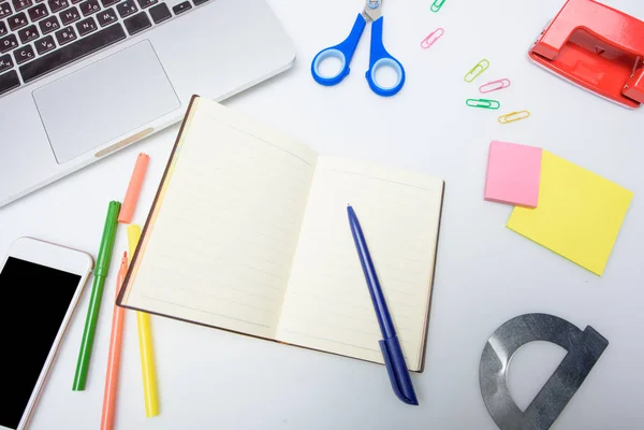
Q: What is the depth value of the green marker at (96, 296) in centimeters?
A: approximately 45.5 cm
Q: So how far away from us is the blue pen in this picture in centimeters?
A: approximately 44.5 cm
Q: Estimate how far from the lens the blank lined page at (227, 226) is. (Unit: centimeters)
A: approximately 44.9 cm
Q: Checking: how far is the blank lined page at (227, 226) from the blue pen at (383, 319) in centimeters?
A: approximately 13.7 cm
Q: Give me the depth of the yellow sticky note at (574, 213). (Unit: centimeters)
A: approximately 48.5 cm
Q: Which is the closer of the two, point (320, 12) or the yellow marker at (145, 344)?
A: the yellow marker at (145, 344)
